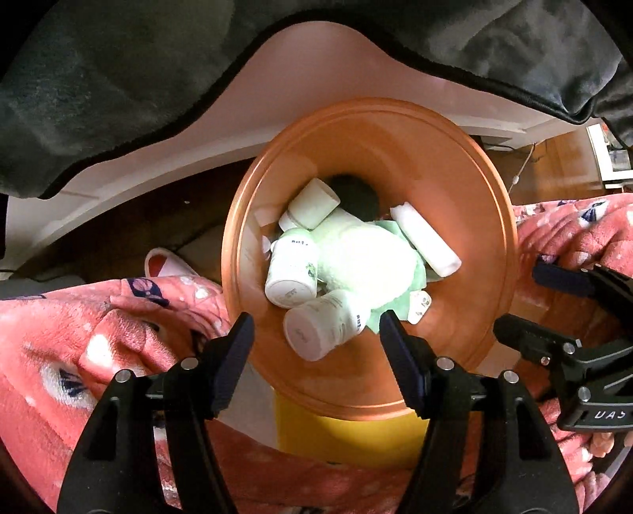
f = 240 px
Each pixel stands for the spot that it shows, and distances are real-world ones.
Operator: What's the length of the vector from pixel (159,222) to pixel (407,290)?
Robot: 42.1 cm
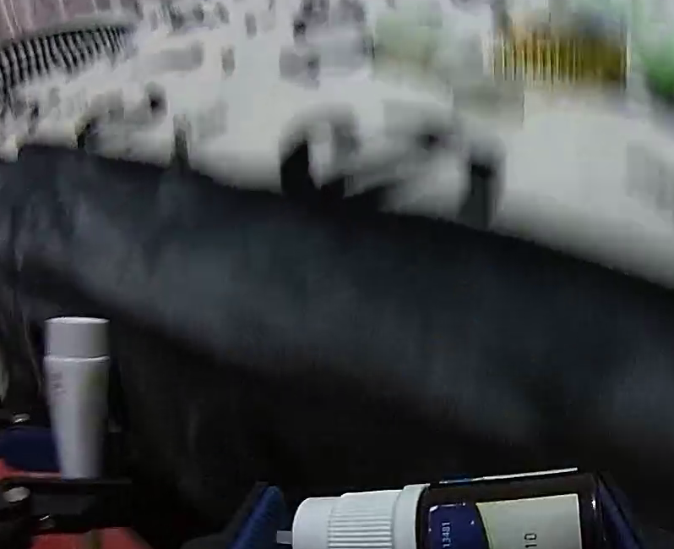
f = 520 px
Operator: What's the length of the vector from pixel (189,467) to pixel (132,338)?
Robot: 8.8 cm
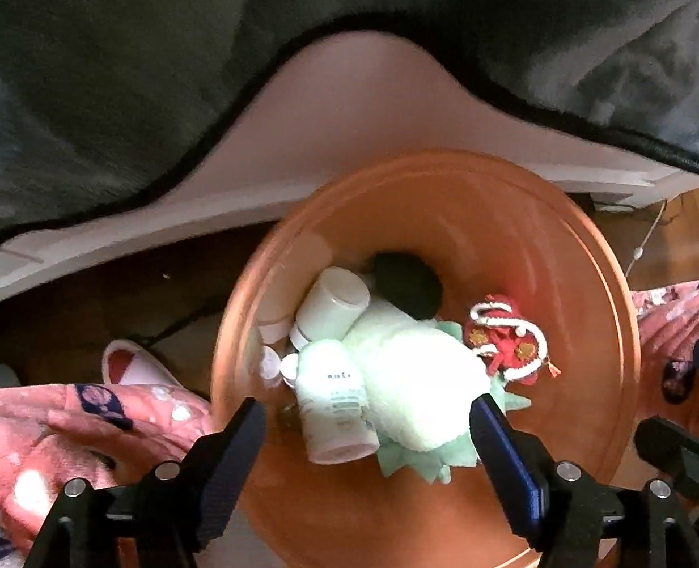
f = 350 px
Operator: What's the length of the vector from pixel (114,302) to pixel (499,51)?
Robot: 47.1 cm
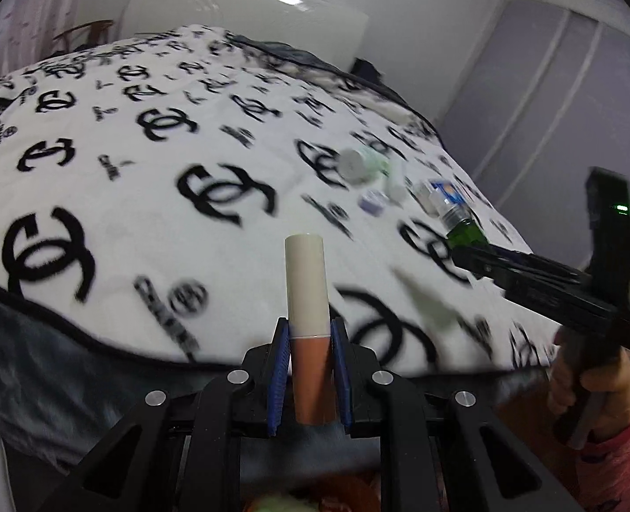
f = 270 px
Operator: What's the length of the vector from pixel (106,170) to pixel (533,248)?
Robot: 202.7 cm
